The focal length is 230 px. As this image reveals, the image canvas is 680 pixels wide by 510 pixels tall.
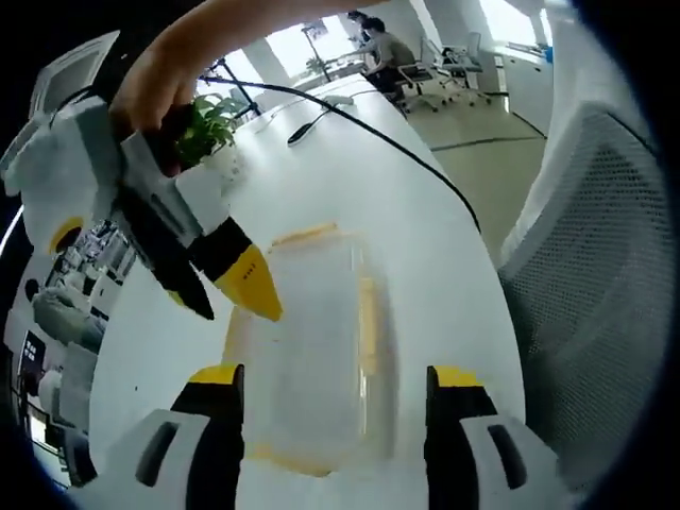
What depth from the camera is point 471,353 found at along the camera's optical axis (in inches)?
5.99

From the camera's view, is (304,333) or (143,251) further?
(304,333)

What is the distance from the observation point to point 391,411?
0.491 ft

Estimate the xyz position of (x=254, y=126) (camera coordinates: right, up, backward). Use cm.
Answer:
(-52.1, 85.7, -116.6)

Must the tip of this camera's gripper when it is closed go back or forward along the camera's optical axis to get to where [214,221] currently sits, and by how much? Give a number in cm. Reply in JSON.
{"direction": "back", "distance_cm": 2.5}

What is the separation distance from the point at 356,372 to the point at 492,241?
1.261 metres

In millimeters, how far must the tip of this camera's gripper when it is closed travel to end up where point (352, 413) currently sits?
86

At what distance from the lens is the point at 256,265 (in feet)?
0.401

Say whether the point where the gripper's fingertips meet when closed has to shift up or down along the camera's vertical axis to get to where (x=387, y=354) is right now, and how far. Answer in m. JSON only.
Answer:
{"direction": "down", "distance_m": 0.029}

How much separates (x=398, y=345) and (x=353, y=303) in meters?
0.065

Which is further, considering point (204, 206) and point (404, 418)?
point (404, 418)

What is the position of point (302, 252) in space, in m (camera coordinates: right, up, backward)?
(-0.046, 0.014, -0.295)

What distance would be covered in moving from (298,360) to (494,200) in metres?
1.564

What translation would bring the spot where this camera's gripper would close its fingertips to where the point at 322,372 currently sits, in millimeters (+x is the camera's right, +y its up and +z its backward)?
(-11, -51, -67)

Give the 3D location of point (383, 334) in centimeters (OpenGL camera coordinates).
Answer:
(4.2, -6.5, -19.4)

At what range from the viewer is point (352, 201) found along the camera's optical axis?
0.319 meters

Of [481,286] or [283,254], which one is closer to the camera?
[481,286]

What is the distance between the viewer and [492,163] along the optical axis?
1373 millimetres

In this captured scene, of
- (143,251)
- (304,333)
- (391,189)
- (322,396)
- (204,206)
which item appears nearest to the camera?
(204,206)

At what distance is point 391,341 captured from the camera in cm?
18.7

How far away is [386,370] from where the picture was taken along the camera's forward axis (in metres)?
0.173

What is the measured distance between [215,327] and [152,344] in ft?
0.727

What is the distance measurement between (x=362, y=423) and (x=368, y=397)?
24 mm

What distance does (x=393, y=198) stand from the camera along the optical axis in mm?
290

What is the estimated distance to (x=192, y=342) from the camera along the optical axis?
0.908ft

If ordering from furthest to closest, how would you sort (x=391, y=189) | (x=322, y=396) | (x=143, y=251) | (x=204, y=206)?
(x=391, y=189) → (x=322, y=396) → (x=143, y=251) → (x=204, y=206)

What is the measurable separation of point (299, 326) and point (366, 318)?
7.3 cm
